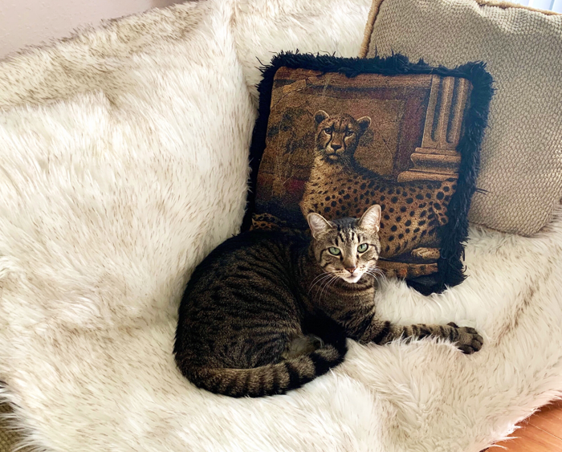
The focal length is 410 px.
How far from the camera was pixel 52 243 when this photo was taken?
2.70ft

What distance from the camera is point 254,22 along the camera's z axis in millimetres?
1143

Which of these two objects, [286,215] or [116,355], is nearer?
[116,355]

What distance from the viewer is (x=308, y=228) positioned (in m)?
1.04

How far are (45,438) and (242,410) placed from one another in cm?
33

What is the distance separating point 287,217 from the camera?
3.42 feet

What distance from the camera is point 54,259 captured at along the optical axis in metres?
0.82

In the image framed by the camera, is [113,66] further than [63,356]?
Yes

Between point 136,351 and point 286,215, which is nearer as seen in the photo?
point 136,351

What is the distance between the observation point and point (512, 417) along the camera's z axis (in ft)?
2.61

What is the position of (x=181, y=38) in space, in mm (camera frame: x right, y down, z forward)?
(-270, -511, 1109)

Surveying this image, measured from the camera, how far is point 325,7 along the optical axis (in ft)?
3.77

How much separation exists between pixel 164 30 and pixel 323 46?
0.45 meters

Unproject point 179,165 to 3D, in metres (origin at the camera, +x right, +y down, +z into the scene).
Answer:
(-0.25, -0.15, 0.99)

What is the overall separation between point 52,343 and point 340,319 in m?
0.60

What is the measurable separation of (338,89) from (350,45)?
0.74 ft

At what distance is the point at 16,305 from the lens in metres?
0.76

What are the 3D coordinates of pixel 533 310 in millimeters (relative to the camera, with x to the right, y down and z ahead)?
(550, 184, 888)

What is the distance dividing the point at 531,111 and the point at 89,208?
988mm

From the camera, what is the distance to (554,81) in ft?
2.89

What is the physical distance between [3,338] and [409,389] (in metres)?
0.76
